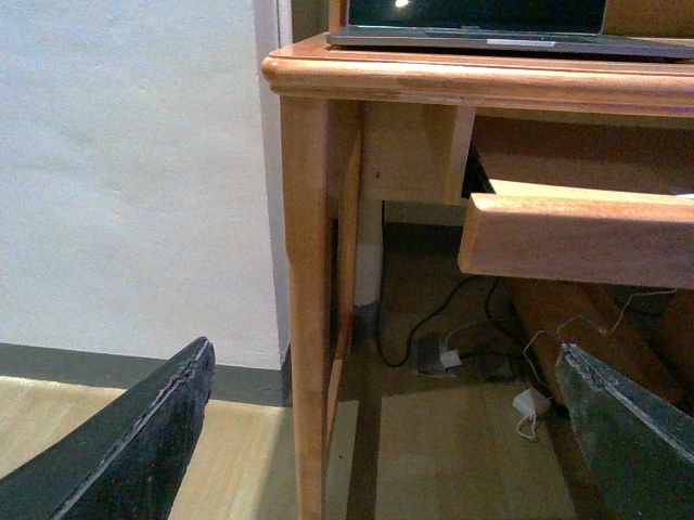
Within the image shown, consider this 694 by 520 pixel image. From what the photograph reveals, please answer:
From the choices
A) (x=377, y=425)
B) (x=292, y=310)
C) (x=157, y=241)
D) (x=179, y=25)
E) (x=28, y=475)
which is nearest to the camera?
(x=28, y=475)

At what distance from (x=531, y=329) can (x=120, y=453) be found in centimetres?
129.1

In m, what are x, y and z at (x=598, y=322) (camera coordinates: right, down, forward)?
(0.693, 0.155, 1.184)

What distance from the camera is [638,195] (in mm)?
310

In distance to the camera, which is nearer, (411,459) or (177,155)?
(177,155)

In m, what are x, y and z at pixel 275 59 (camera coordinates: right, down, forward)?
(-0.051, -0.149, 0.310)

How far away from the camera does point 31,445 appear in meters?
0.89

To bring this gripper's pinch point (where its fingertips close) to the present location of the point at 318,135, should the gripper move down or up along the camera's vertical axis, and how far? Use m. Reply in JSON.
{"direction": "up", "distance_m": 0.122}

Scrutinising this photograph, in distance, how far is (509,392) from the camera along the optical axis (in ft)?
3.49

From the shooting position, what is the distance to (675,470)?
0.07 m

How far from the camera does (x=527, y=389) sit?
1059 mm

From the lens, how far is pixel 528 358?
1.18 metres

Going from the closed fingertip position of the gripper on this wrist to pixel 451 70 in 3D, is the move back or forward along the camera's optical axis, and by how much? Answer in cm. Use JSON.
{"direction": "forward", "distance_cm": 18.3}

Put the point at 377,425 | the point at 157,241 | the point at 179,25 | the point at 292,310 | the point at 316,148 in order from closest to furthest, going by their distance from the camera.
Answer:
the point at 316,148 < the point at 292,310 < the point at 179,25 < the point at 157,241 < the point at 377,425

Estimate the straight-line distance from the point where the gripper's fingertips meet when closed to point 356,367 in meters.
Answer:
1.05

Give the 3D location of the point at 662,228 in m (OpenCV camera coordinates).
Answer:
(0.175, -0.021, 0.238)

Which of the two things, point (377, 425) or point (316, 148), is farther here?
point (377, 425)

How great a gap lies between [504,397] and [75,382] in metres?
1.04

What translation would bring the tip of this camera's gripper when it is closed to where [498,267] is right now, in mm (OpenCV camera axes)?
(81, -21, 155)

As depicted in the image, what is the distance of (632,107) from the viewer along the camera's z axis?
286mm

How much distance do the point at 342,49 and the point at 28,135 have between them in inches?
24.38

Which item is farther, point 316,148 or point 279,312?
point 279,312

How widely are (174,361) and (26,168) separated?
2.759 feet

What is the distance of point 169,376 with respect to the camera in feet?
0.27

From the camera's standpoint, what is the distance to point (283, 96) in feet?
1.06

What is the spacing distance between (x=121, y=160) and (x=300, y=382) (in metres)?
0.49

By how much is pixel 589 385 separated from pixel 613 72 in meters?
0.28
